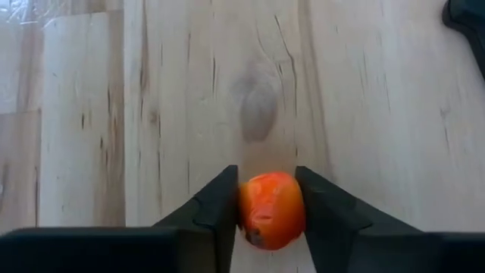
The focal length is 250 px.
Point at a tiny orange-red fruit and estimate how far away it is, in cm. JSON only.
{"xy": [271, 207], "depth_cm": 8.3}
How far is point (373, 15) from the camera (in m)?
0.11
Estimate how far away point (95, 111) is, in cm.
12.1
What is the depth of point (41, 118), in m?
0.12
